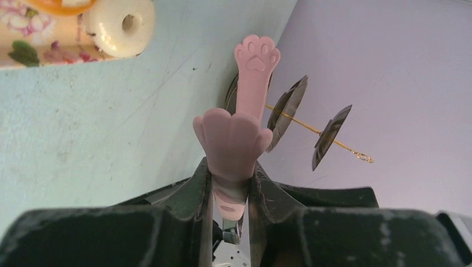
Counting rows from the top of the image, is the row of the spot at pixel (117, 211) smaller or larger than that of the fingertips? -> larger
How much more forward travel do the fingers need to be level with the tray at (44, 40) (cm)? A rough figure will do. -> 10
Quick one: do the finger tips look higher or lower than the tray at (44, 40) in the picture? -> lower
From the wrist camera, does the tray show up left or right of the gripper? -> left
